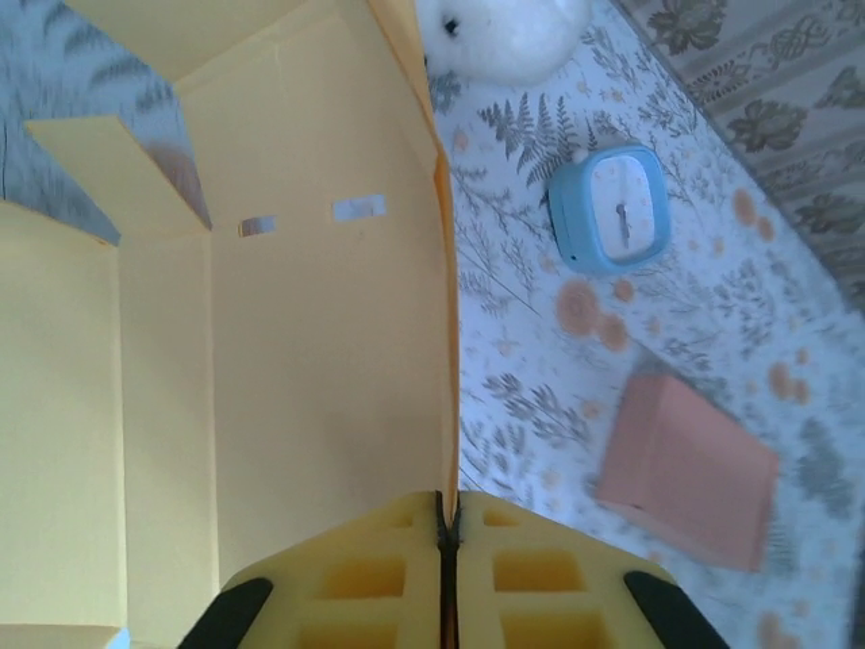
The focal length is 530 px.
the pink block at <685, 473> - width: 0.109m
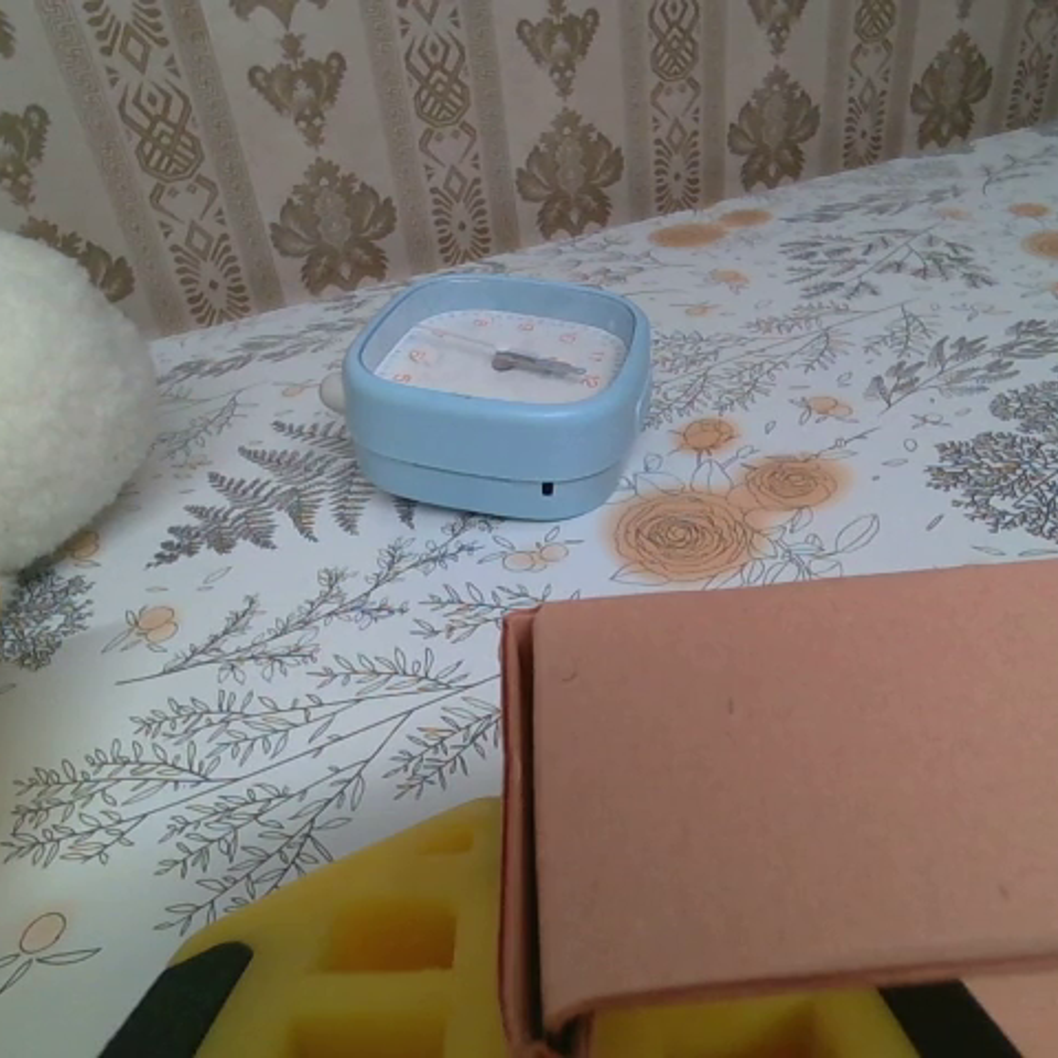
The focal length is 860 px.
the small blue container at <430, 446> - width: 0.092m
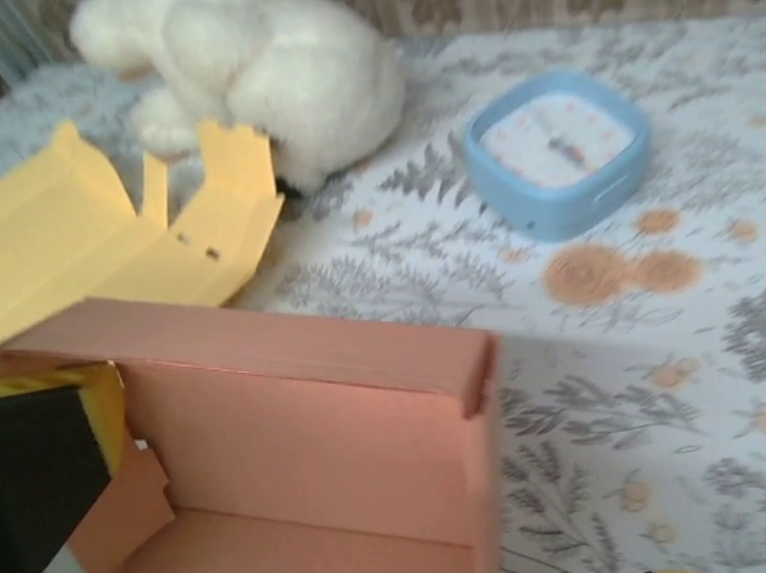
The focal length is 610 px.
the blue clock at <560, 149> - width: 0.098m
